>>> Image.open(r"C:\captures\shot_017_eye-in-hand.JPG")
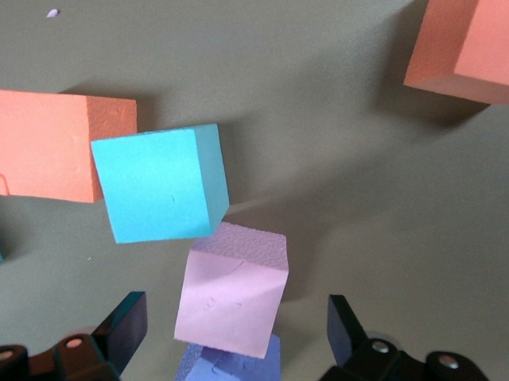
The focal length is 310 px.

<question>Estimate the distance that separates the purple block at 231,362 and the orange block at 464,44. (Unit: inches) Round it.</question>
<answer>9 inches</answer>
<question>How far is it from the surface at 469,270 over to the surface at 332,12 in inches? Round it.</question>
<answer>8 inches</answer>
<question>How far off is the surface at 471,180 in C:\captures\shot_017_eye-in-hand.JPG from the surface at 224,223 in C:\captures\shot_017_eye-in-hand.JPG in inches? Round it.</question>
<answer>7 inches</answer>
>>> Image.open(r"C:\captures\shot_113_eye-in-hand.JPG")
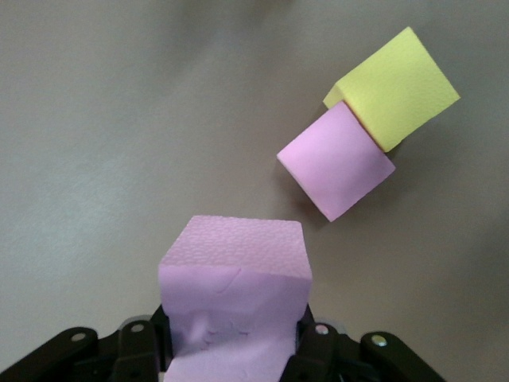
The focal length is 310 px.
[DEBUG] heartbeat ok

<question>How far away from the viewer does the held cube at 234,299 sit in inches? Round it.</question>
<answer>5 inches</answer>
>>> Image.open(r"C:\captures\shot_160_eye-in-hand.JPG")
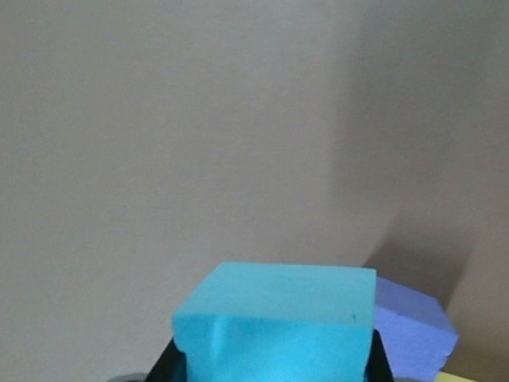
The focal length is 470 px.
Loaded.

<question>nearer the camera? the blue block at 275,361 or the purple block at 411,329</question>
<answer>the blue block</answer>
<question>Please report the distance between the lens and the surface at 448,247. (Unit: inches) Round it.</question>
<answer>12 inches</answer>
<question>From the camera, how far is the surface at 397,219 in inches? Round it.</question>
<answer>12 inches</answer>
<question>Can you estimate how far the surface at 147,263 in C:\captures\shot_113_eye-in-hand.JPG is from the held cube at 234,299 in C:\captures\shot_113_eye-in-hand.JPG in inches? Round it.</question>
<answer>8 inches</answer>
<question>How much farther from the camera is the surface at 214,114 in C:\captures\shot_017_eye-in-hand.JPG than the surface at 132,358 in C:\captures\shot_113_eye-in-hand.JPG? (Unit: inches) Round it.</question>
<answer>5 inches</answer>
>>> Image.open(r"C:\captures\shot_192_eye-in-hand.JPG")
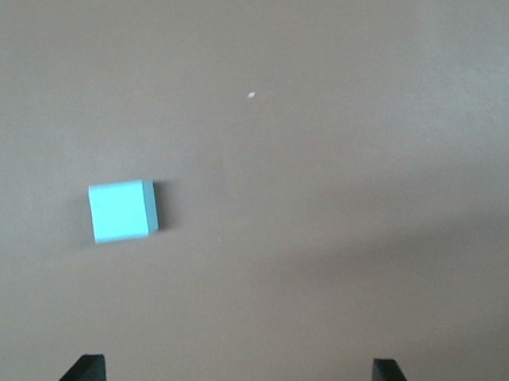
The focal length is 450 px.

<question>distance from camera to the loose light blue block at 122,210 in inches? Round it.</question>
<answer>19 inches</answer>
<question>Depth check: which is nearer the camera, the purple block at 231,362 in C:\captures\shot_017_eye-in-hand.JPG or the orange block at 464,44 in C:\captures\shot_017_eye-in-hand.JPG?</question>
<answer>the orange block</answer>
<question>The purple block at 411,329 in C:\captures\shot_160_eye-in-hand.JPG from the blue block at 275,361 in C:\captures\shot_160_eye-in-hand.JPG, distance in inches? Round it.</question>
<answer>6 inches</answer>
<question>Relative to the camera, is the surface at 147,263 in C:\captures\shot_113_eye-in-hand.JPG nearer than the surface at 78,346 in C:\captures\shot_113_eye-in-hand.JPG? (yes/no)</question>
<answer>no</answer>
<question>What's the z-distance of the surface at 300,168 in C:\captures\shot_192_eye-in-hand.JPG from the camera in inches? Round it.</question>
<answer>22 inches</answer>
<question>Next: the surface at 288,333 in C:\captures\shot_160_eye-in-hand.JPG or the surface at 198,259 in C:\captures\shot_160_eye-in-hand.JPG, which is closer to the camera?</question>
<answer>the surface at 288,333 in C:\captures\shot_160_eye-in-hand.JPG</answer>
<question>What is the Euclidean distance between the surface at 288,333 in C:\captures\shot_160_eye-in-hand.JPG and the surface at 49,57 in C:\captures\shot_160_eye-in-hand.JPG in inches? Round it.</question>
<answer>11 inches</answer>
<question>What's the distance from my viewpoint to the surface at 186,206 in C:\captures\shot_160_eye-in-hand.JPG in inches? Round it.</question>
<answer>13 inches</answer>
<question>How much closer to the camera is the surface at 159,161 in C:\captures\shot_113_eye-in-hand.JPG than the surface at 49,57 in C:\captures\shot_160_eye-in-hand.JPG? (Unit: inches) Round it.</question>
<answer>2 inches</answer>
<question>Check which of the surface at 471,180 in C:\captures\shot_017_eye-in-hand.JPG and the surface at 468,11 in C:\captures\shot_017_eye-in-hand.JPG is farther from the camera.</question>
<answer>the surface at 471,180 in C:\captures\shot_017_eye-in-hand.JPG</answer>
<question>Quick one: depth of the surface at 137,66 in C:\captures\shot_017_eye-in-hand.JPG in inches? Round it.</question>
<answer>8 inches</answer>
